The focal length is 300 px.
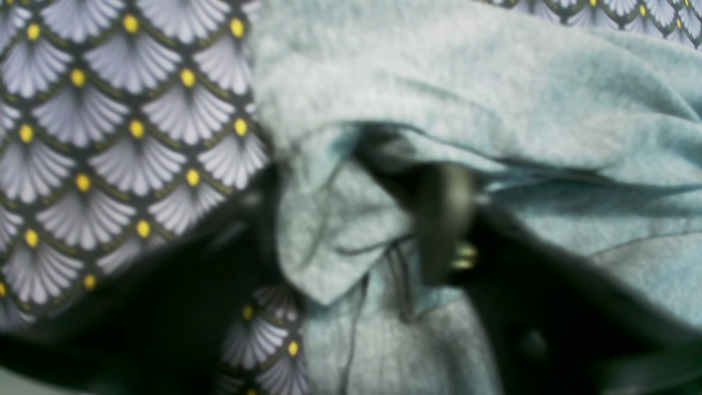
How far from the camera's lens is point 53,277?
11.3cm

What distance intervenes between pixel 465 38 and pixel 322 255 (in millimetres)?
93

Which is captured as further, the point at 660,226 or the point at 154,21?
the point at 660,226

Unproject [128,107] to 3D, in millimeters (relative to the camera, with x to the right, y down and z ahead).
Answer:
(-88, -36, 114)

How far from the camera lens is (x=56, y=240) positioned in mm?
112

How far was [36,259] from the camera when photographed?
11.2cm

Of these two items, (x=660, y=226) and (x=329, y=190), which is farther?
(x=660, y=226)

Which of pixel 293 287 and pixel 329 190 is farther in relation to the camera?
pixel 293 287

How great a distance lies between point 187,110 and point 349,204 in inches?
3.01

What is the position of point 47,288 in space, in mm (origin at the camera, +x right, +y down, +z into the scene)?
(-120, 34, 113)

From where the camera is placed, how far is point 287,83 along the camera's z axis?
0.10 metres

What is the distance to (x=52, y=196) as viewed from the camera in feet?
0.36

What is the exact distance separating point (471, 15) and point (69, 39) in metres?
0.15

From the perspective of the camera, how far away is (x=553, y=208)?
13.5 centimetres

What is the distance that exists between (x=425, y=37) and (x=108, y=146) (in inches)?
4.93

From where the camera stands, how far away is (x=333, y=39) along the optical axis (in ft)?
0.34

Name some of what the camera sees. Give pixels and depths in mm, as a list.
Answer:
- shirt (339, 230): 104 mm

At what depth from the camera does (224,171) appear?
0.401ft
